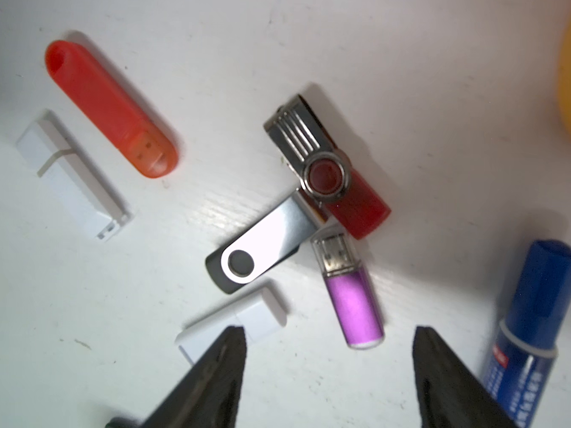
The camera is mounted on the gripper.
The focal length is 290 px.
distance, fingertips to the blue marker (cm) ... 7.5
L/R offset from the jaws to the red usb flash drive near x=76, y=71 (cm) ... 10.1 to the left
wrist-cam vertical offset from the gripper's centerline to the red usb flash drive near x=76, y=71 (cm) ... 7.3 up
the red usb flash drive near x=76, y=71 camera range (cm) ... 11.6
